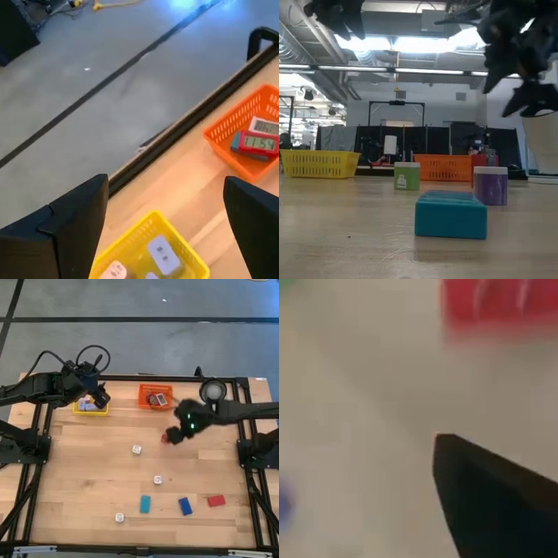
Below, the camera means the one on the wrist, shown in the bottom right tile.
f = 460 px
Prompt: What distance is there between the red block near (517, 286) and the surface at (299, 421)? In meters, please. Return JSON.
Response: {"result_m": 0.152}

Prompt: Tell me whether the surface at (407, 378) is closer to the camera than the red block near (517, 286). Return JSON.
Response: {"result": false}

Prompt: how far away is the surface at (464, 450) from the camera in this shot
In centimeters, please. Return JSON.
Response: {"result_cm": 10.1}

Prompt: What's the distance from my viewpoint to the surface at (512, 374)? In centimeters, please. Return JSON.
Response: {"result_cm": 22.0}

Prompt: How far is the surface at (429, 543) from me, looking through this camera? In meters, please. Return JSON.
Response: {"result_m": 0.250}

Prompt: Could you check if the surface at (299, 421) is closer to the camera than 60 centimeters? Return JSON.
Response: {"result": true}

